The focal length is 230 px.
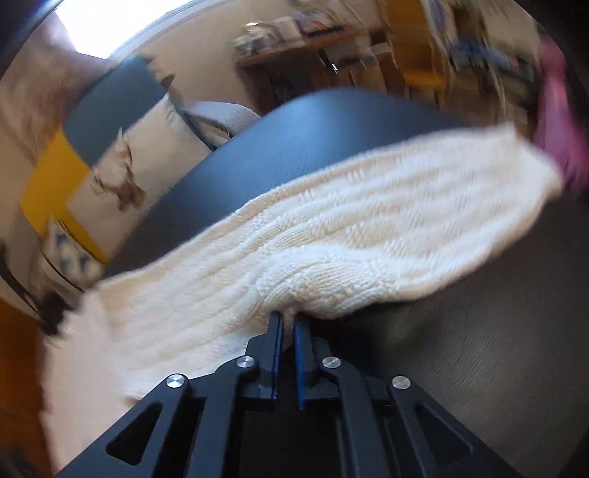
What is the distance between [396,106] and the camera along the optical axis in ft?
0.641

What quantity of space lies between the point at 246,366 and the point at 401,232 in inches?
4.25

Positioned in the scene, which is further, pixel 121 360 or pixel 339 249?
pixel 121 360

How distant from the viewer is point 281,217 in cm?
15.5

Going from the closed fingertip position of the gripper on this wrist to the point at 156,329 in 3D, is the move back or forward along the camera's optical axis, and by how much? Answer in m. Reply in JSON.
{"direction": "forward", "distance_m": 0.031}

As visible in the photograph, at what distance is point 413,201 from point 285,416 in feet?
0.505

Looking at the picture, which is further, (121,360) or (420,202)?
(121,360)

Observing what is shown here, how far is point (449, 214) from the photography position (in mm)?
115

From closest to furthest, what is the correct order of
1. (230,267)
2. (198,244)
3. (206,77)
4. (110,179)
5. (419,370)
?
(419,370), (230,267), (198,244), (110,179), (206,77)

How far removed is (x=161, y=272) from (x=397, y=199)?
0.679 ft

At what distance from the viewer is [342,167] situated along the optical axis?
15.9 centimetres

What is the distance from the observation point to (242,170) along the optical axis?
0.764 feet

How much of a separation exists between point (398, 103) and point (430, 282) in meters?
0.222

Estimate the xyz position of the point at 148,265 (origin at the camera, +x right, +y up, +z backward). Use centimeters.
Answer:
(-16.0, -1.1, -22.4)

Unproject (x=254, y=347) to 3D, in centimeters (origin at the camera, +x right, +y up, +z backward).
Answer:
(-1.4, -3.8, -8.8)

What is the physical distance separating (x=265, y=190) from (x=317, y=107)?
15.5 cm

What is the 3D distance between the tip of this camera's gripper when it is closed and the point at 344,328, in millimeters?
32

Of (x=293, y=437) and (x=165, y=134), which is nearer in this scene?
(x=293, y=437)

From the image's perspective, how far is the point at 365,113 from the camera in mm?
205

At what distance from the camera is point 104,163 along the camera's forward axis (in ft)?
1.597

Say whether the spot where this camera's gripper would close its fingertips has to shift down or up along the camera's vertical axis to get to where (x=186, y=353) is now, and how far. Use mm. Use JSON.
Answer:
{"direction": "down", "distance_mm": 33}

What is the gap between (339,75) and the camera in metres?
0.633

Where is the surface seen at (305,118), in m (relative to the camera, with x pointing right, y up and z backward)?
(0.021, 0.169, -0.242)

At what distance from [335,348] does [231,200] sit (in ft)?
0.538

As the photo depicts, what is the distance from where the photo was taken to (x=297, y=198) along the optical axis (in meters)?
0.159

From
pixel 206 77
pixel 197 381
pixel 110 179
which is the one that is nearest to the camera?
pixel 197 381

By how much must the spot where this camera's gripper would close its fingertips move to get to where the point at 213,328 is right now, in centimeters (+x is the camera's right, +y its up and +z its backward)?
(-5.1, -1.1, -1.0)
